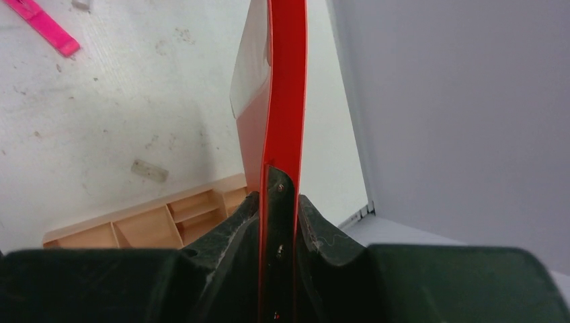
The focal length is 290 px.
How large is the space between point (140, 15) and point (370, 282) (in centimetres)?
54.3

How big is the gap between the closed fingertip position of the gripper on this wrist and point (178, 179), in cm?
40.9

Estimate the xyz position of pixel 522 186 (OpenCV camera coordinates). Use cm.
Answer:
(44.4, 4.6, 53.3)

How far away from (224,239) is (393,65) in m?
0.659

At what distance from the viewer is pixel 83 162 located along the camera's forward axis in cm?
43.2

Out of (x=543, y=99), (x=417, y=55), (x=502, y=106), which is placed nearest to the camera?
(x=543, y=99)

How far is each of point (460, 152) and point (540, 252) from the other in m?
0.237

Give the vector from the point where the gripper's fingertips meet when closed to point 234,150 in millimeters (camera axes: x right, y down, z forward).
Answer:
(-92, -39, 423)

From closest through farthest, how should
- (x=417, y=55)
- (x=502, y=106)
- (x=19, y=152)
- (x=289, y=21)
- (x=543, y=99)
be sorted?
(x=289, y=21)
(x=19, y=152)
(x=543, y=99)
(x=502, y=106)
(x=417, y=55)

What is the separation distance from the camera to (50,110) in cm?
40.4

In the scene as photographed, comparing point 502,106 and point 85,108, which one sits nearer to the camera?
point 85,108

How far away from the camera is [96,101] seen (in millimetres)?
434

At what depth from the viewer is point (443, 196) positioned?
67.1cm

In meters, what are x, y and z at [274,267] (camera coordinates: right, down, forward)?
(-0.003, 0.033, 0.092)

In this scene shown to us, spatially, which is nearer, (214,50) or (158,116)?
(158,116)

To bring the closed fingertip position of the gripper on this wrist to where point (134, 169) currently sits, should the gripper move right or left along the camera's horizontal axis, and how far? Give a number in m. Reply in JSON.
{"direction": "left", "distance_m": 0.236}

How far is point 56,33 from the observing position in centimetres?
39.2

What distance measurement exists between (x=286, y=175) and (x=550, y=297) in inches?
2.79

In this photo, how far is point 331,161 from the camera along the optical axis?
2.388 ft

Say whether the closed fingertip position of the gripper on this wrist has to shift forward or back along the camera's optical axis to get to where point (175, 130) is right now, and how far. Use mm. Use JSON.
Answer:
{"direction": "forward", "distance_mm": 355}

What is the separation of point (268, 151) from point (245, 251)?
34 mm

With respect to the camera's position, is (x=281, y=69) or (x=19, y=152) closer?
(x=281, y=69)

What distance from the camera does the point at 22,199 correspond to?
15.58 inches

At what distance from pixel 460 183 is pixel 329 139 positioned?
30.3 centimetres

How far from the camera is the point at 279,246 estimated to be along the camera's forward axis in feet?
0.308

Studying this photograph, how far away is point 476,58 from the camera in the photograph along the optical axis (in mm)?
513

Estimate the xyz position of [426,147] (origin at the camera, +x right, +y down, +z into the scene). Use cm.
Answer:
(32.3, -3.0, 65.3)
